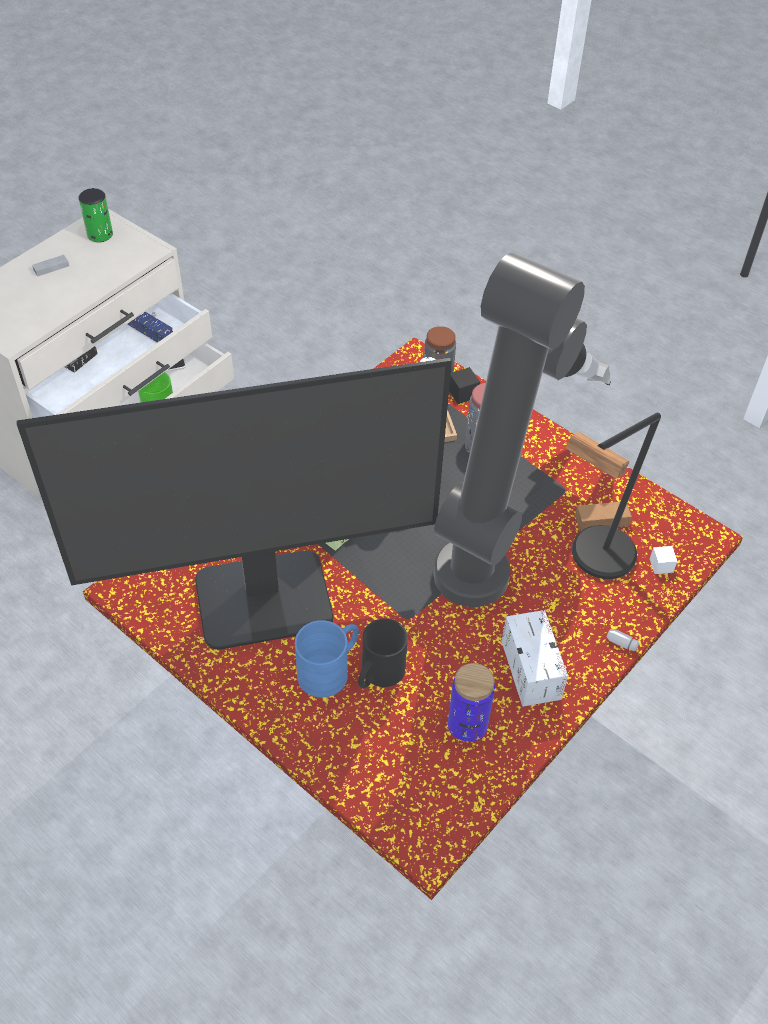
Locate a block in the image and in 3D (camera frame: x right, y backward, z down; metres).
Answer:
[663,560], at (0.488, -1.962, 0.085)

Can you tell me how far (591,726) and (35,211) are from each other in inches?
101.72

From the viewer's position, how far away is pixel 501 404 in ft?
5.401

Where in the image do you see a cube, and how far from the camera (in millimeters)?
[463,384], 2210 millimeters

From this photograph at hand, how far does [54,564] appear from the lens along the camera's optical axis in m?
2.920

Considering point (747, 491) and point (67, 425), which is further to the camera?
point (747, 491)

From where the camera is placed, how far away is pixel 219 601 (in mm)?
1918

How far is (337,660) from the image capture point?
174.6cm

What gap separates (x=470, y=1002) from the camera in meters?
2.257

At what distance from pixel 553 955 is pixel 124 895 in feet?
2.979

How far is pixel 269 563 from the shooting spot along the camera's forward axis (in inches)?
73.50

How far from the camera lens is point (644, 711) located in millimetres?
2682

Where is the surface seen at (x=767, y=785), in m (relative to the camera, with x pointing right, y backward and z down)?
(0.877, -2.567, 0.625)

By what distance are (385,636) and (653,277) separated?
2282 mm

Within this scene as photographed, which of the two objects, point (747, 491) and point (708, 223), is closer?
point (747, 491)

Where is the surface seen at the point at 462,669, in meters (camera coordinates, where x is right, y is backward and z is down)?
(0.118, -1.689, 0.237)

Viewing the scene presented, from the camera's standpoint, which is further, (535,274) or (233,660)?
(233,660)

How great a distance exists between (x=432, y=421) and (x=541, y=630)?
400 millimetres

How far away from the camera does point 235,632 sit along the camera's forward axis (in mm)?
1879
